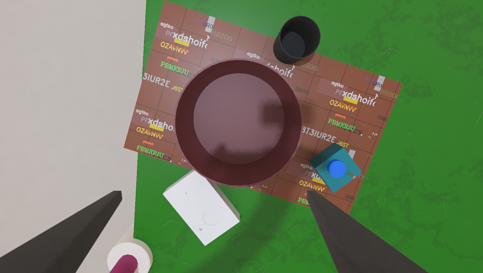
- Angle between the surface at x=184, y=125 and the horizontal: 81°
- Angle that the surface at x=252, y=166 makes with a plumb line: 16°
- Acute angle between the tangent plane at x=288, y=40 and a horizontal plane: 0°
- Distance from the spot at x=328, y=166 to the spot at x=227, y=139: 19.9cm
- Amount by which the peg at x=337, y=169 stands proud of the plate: 1.4cm
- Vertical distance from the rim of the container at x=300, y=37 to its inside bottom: 10.2cm
